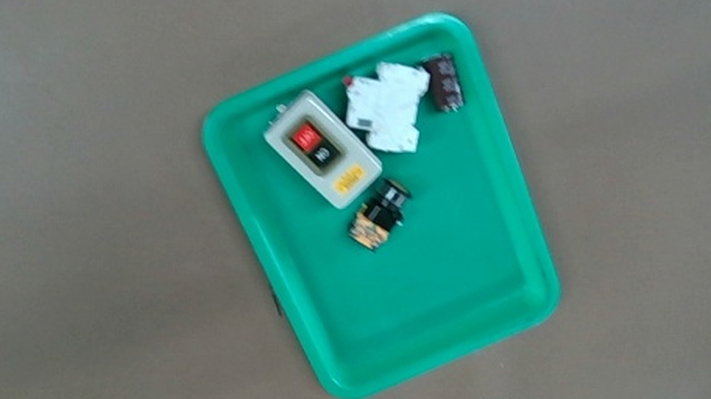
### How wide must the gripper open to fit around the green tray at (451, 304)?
0.263 metres

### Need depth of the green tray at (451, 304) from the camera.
0.633 metres

